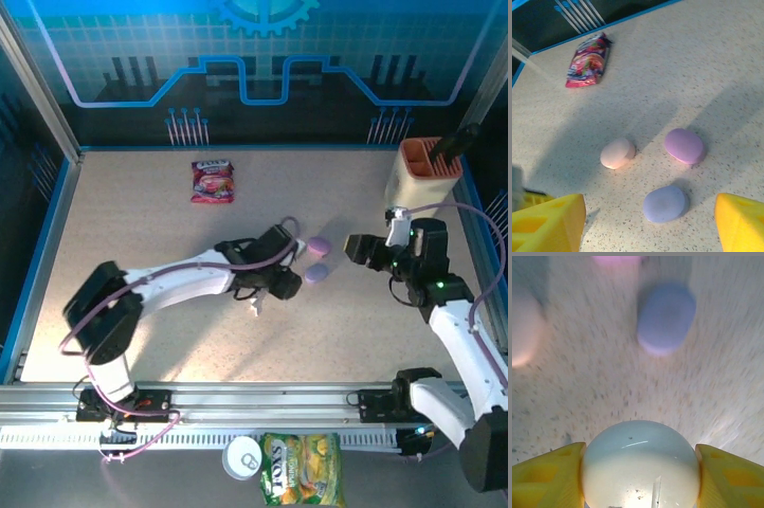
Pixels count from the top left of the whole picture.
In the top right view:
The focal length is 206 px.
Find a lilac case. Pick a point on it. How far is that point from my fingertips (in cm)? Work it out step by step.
Where the fingertips would meet: pixel (649, 204), depth: about 9.3 cm
Lilac case: pixel (664, 203), depth: about 25.5 cm
Forward = object depth - fingertip depth = 25.5 - 9.3 = 16.2 cm
Right of the fingertips: about 2.1 cm
Down from the fingertips: about 6.0 cm
Distance = sqrt(forward^2 + right^2 + down^2) = sqrt(16.2^2 + 2.1^2 + 6.0^2) = 17.4 cm
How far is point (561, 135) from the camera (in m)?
0.470
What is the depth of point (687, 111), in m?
0.329
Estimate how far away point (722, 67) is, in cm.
33.3
